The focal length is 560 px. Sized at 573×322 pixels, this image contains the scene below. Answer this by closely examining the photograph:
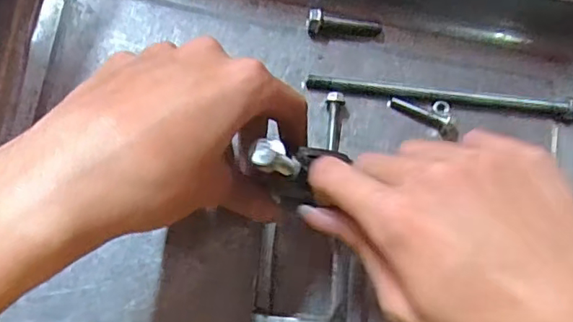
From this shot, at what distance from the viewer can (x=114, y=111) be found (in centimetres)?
19.9

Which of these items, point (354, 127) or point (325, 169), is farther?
point (354, 127)

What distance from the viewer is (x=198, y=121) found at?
20.7 cm

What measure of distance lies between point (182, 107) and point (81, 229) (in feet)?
0.185

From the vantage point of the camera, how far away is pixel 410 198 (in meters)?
0.208

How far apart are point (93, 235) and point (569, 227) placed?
0.166 metres

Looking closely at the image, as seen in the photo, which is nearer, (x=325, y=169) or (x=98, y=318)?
(x=325, y=169)

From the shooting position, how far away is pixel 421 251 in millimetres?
201

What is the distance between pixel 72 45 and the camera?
320mm

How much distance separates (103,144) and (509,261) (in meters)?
0.145

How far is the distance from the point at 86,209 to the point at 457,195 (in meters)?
0.130

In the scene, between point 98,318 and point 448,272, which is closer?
point 448,272

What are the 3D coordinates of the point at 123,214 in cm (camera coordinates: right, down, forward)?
(-5.5, 1.8, 18.9)

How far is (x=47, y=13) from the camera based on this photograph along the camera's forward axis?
0.324 meters

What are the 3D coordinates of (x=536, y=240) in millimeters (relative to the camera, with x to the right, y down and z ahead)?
(89, 28, 195)

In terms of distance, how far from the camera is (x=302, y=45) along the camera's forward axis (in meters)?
0.339

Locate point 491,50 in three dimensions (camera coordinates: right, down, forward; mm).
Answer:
(129, -69, 349)

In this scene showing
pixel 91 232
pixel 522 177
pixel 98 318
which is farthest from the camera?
pixel 98 318

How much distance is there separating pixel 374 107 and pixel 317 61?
0.147ft

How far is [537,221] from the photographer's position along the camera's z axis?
0.651 feet

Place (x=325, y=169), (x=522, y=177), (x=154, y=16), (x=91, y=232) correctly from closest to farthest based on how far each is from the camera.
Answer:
(x=91, y=232) < (x=522, y=177) < (x=325, y=169) < (x=154, y=16)

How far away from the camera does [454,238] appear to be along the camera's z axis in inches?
7.84

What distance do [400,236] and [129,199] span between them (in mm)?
97
